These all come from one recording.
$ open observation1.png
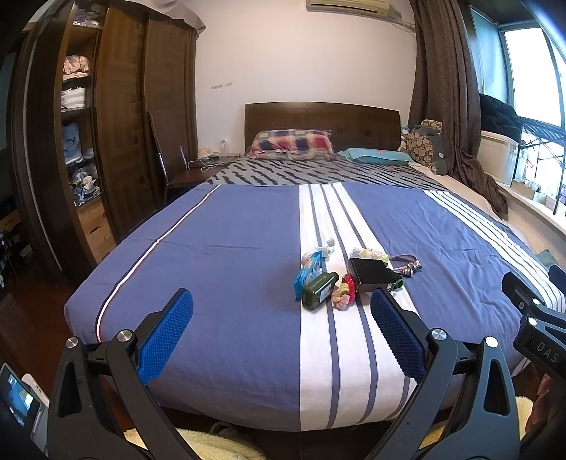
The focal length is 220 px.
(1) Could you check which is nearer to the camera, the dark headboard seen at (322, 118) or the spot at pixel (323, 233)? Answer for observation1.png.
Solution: The spot at pixel (323, 233)
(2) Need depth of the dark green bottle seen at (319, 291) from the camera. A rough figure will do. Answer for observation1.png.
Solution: 333 mm
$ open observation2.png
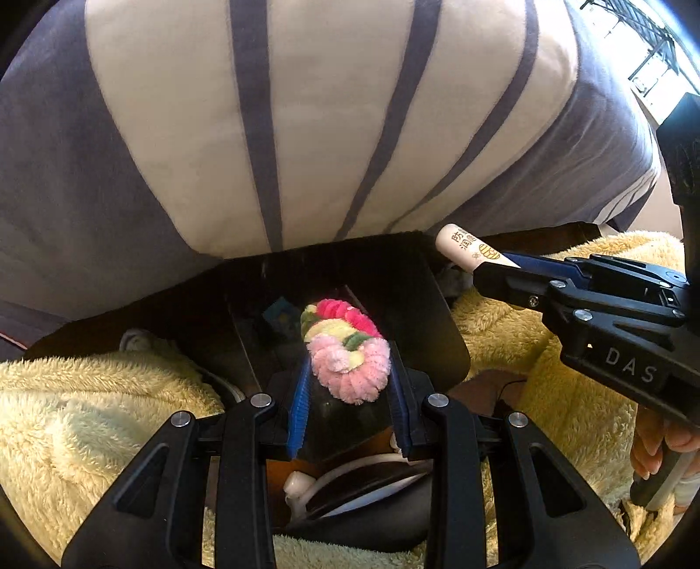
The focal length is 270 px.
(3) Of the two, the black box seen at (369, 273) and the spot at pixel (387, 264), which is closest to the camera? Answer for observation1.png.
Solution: The black box seen at (369, 273)
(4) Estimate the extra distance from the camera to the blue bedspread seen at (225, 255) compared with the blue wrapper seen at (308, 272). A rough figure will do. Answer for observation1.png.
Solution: 122 mm
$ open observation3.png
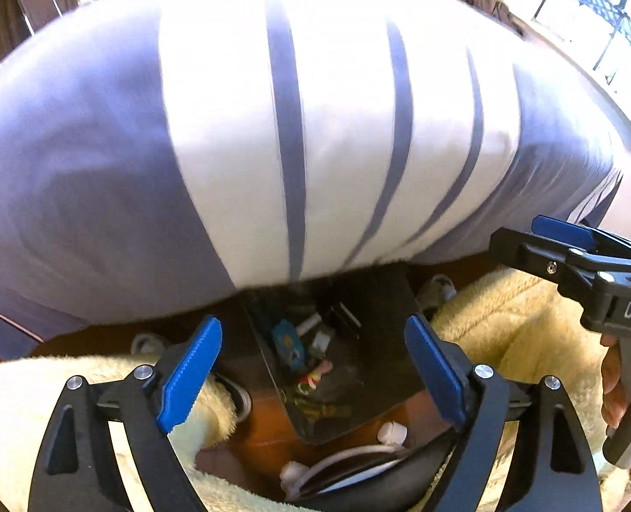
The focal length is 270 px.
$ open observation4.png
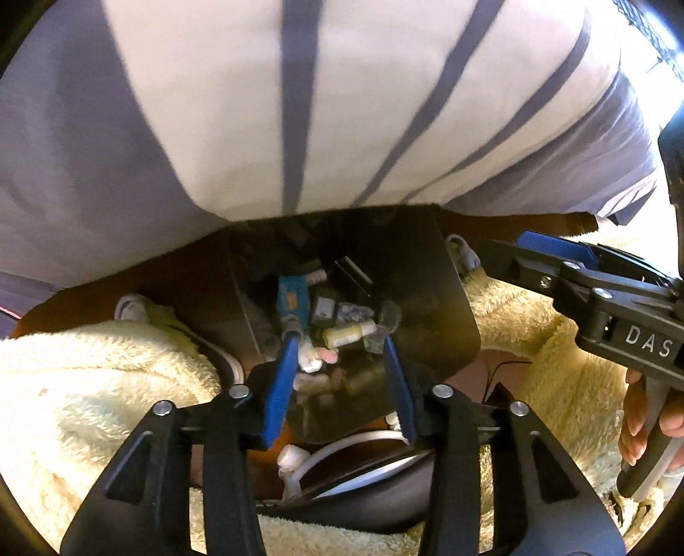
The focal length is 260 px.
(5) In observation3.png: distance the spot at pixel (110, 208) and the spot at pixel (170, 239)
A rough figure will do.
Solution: 40 mm
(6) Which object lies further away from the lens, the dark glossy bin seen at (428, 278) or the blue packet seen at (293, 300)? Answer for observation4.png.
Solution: The blue packet
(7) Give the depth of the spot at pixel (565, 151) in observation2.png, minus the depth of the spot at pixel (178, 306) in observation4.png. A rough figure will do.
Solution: -221 mm
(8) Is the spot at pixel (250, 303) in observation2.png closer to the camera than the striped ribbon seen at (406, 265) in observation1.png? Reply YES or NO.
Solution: YES
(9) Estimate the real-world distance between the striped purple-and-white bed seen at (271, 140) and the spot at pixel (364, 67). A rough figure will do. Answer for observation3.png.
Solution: 51 mm
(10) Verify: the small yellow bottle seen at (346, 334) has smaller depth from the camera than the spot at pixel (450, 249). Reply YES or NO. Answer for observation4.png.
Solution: YES
